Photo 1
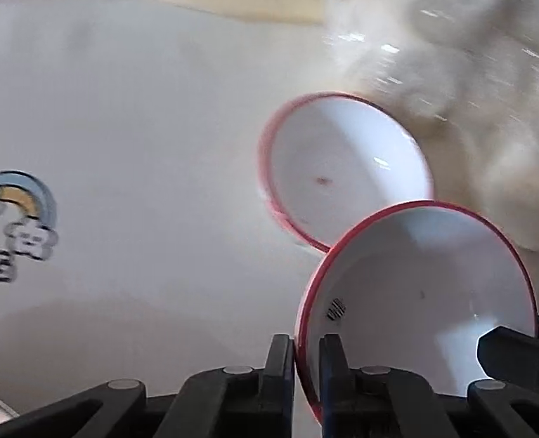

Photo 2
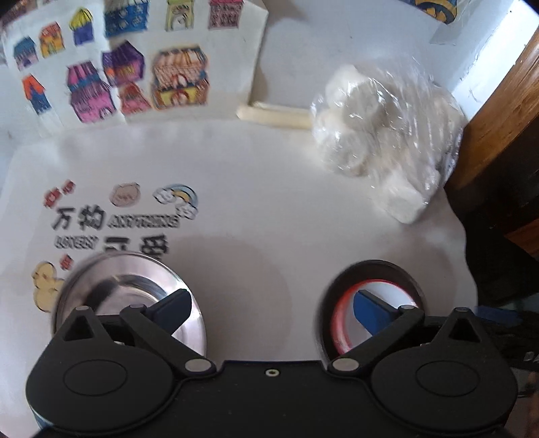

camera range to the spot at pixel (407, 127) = 22.3 cm
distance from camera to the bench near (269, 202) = 29.9 cm
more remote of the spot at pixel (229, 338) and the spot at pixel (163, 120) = The spot at pixel (163, 120)
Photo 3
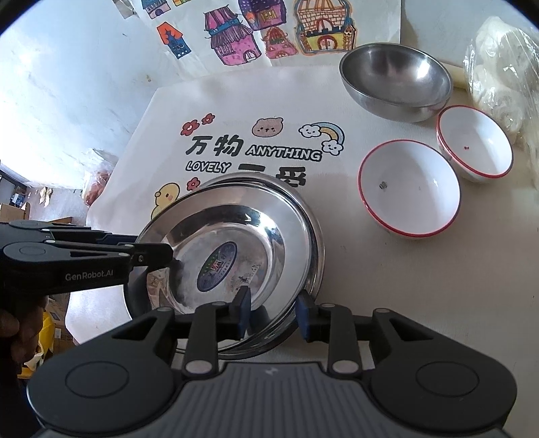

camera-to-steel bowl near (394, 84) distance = 22.1 cm
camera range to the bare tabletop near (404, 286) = 18.3 cm
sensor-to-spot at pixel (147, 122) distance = 37.7 cm
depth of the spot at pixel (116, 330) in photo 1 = 23.0 cm
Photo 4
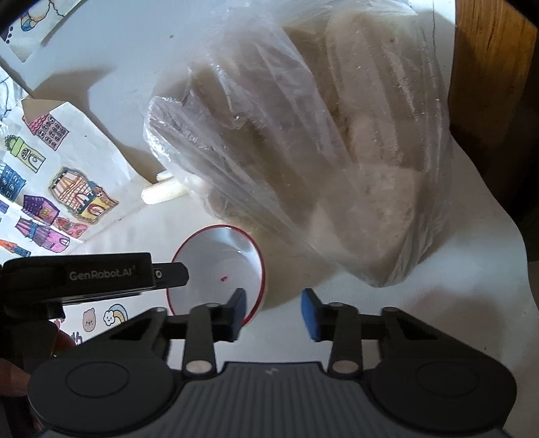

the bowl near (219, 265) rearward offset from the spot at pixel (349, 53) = 11.7 cm
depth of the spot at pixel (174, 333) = 8.0 cm
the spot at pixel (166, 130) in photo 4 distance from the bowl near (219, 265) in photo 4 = 12.7 cm
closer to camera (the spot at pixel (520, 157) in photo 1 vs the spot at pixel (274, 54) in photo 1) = The spot at pixel (520, 157) in photo 1
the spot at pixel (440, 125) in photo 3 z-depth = 18.1 cm
